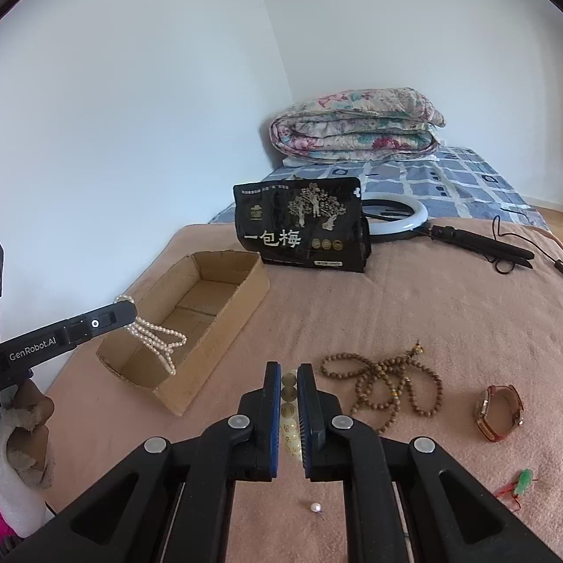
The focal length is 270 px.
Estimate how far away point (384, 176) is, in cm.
81.1
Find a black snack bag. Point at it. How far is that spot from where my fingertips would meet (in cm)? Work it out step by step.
Where the fingertips would meet: pixel (285, 372), depth: about 12.9 cm
Black snack bag: pixel (304, 226), depth: about 43.0 cm
Ahead = object depth - fingertip depth = 43.0 - 12.9 = 30.1 cm
Right of the fingertips: about 3.4 cm
Down from the fingertips: about -15.4 cm
Straight-line distance = sqrt(ahead^2 + right^2 + down^2) = sqrt(30.1^2 + 3.4^2 + (-15.4)^2) = 34.0 cm
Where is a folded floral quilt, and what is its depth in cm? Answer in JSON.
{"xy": [356, 126], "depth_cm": 91.0}
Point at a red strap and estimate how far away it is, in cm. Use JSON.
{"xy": [497, 412], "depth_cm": 19.3}
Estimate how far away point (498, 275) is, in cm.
33.4
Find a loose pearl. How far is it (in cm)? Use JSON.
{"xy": [315, 506], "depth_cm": 18.3}
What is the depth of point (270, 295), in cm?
42.8
